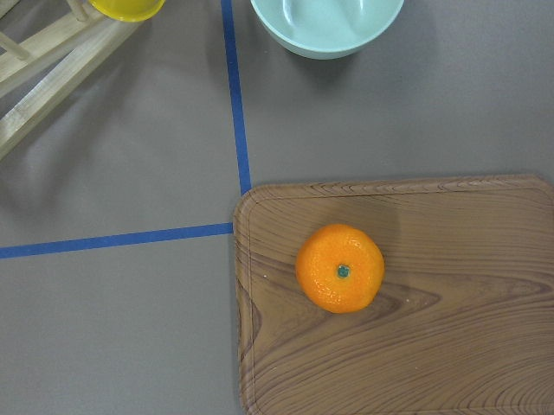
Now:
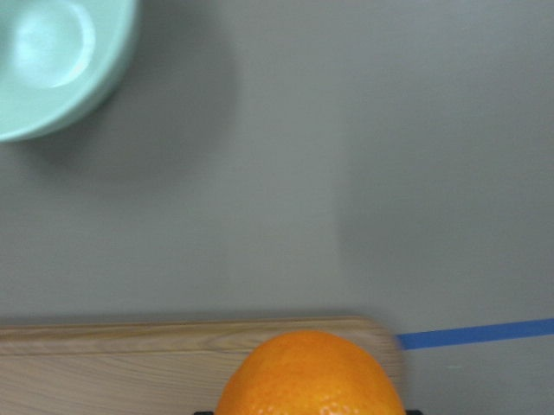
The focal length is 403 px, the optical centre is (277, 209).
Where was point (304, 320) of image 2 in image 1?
[496, 176]
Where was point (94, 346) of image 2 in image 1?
[370, 190]
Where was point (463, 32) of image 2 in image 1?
out of view
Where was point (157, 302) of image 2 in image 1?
[400, 167]
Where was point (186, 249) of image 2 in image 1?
[417, 134]
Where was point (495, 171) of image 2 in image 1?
out of view
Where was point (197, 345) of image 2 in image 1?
[434, 188]
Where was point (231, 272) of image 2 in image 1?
[446, 148]
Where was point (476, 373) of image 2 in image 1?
out of view
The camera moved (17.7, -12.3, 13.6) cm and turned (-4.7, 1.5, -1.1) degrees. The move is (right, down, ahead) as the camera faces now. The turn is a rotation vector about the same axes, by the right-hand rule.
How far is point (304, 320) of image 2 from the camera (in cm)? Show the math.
Match in image 1: (496, 176)
Lens distortion: small
Without the rotation = (496, 176) rotated by (4.7, -1.5, 1.1) degrees = (485, 147)
Shift in x = 485 − 304 = 181 px
Pixels from centre = 485 − 277 = 208 px
Depth = (focal length × move right − pixels from centre × move ahead) ÷ shift = (403 × 17.7 − 208 × 13.6) ÷ 181 = (7133.1 − 2828.8) ÷ 181 = 4304.3 ÷ 181 = 23.8 cm
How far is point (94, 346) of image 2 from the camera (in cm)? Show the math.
Match in image 1: (370, 190)
Lens distortion: small
Without the rotation = (370, 190) rotated by (4.7, -1.5, 1.1) degrees = (360, 159)
Shift in x = 360 − 94 = 266 px
Pixels from centre = 360 − 277 = 83 px
Depth = (focal length × move right − pixels from centre × move ahead) ÷ shift = (403 × 17.7 − 83 × 13.6) ÷ 266 = (7133.1 − 1128.8) ÷ 266 = 6004.3 ÷ 266 = 22.6 cm
